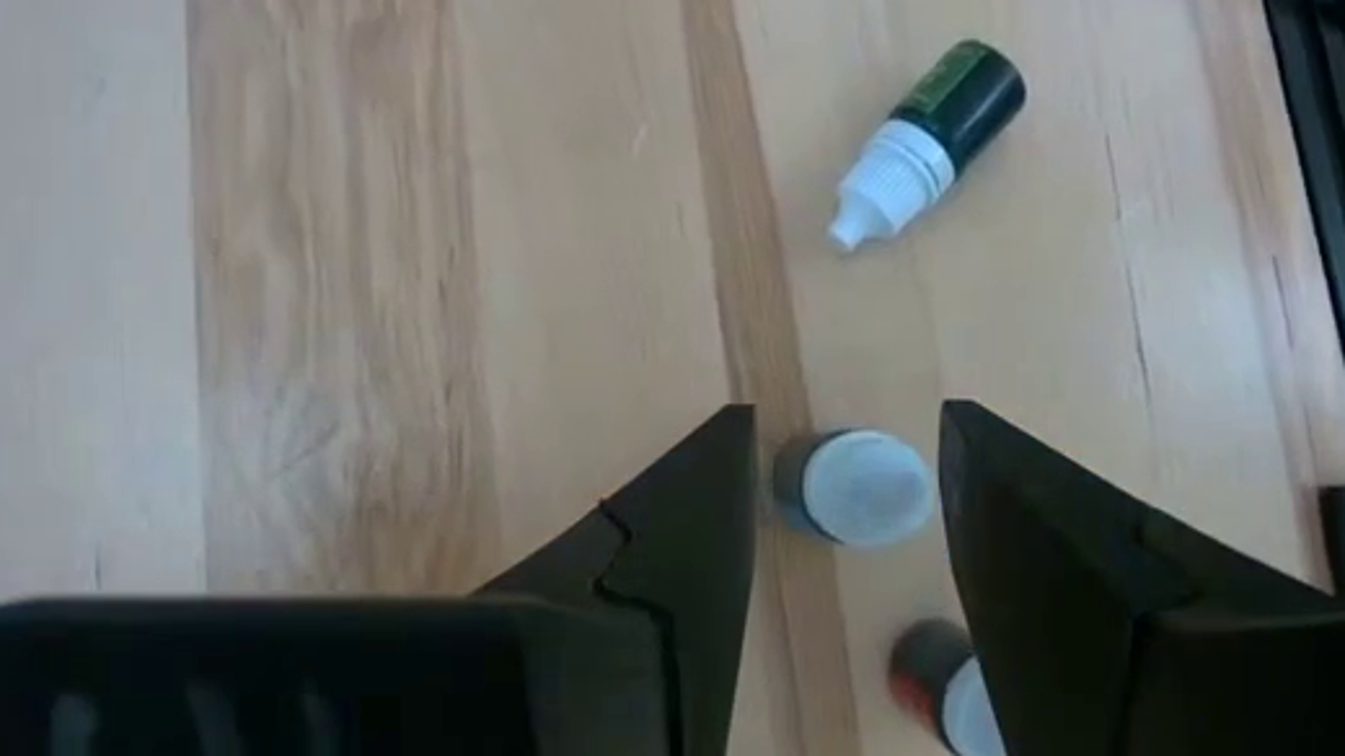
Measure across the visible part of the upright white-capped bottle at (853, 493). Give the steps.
Actual span: about 1.8 cm
Endpoints: (853, 431), (853, 547)
Apparent span = 547 - 431 = 116 px
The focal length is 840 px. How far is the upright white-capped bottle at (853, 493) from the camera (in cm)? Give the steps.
Depth = focal length * actual span / apparent span = 840 * 1.8 / 116 = 13.0 cm
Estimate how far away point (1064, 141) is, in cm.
18.4
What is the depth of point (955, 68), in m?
0.162
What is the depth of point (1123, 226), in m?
0.184
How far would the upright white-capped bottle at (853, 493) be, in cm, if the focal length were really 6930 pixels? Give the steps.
Depth = focal length * actual span / apparent span = 6930 * 1.8 / 116 = 107.5 cm
